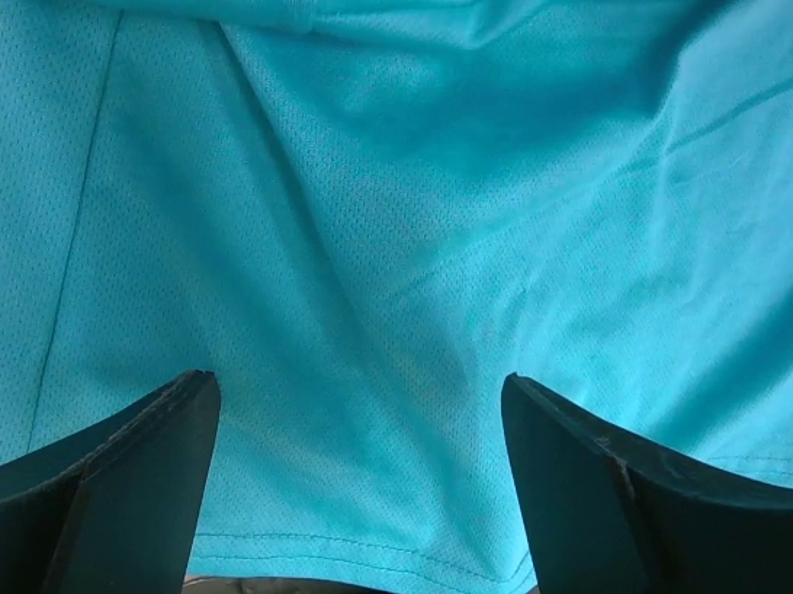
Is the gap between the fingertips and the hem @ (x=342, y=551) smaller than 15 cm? yes
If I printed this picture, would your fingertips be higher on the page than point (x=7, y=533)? yes
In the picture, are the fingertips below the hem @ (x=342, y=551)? no
